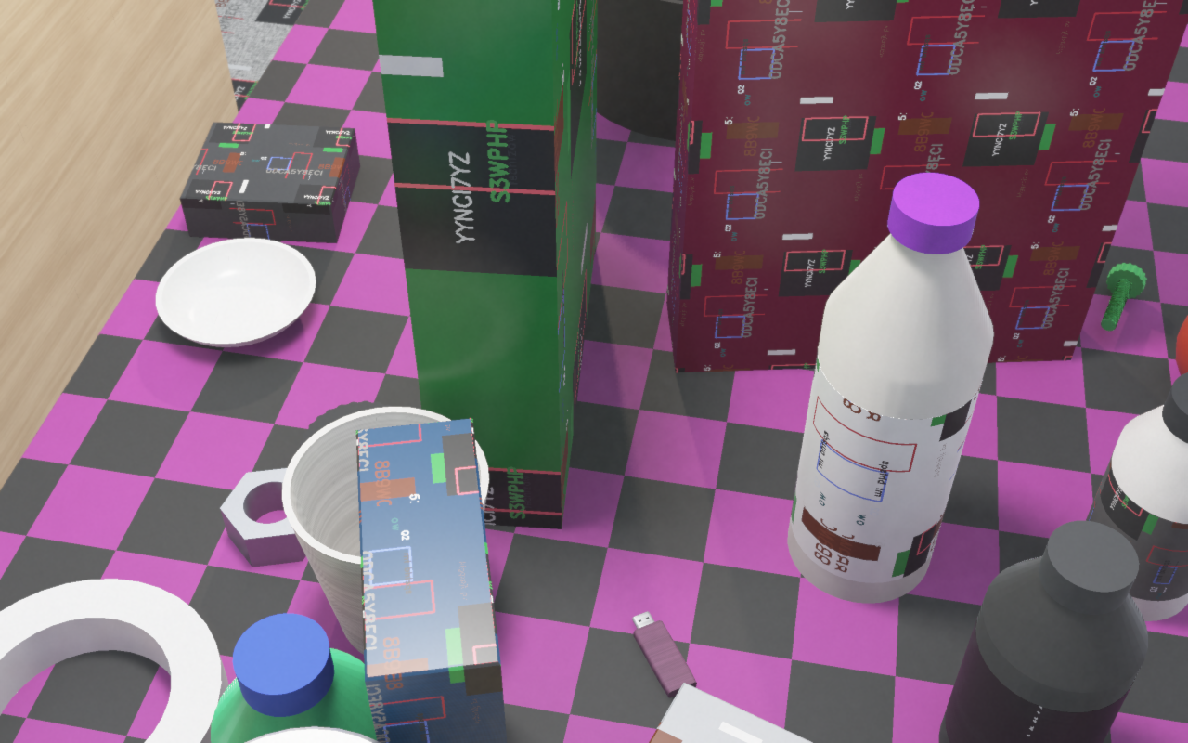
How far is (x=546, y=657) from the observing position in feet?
1.955

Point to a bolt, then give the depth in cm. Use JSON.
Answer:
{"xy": [1122, 290], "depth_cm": 74.0}

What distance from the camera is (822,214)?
64.5 cm

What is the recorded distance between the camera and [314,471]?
571 millimetres

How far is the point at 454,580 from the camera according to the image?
16.19 inches

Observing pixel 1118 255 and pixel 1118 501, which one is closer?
pixel 1118 501

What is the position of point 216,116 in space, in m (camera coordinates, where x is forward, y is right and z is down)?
(1.386, -0.371, -0.251)

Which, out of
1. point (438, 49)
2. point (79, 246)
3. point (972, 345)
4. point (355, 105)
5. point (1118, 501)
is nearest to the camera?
point (438, 49)

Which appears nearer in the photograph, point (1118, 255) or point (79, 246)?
point (1118, 255)

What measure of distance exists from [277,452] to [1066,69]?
0.397 metres

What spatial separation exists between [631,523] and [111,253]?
731 mm

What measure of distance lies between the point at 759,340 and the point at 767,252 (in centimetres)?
5.7

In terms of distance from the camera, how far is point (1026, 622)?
487 millimetres

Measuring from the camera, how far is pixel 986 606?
0.506 meters

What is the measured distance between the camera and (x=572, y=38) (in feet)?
1.773

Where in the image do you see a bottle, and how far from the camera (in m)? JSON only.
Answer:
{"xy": [1052, 645], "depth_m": 0.481}

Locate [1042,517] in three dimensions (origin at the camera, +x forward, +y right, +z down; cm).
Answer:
(65.0, 20.7, 6.7)

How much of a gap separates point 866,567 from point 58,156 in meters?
0.778

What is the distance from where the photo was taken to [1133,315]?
746 mm
